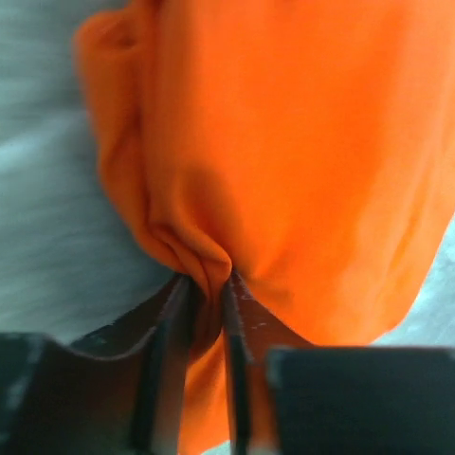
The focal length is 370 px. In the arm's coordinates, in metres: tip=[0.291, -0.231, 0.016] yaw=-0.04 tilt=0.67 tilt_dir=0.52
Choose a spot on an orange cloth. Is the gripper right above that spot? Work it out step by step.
Orange cloth: at (297, 142)
Going straight down, the gripper lands at: (202, 269)
Offset right in the image ≈ 0.041 m
Offset up in the image ≈ 0.047 m
Image right, in the arm's axes = (cos(yaw), sin(yaw)) = (cos(-0.04), sin(-0.04)) = (0.999, -0.040)
Image up, in the arm's axes = (-sin(yaw), cos(yaw)) = (0.040, 0.999)
Move = offset right · image right + offset up · image up = 0.041 · (0.999, -0.040) + 0.047 · (0.040, 0.999) = (0.043, 0.045) m
Target = tip + move = (0.291, -0.231) + (0.043, 0.045) = (0.334, -0.186) m
Length of the move = √(0.043² + 0.045²) = 0.062 m
Lined up (within 0.02 m)? 0.062 ≥ 0.02, so no
